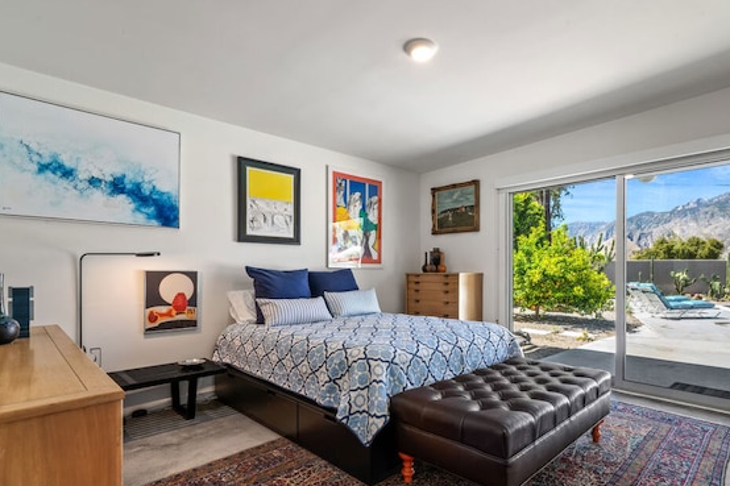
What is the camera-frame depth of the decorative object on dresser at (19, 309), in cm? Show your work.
Edge pixels: (21, 286), (21, 337)
Physical size parallel to the image plane ≈ 26.6 cm
Apparent size = 337 - 286 = 51 px
Focal length ≈ 390 px
Distance from the camera = focal length * physical size / apparent size = 390 * 26.6 / 51 = 203.4 cm
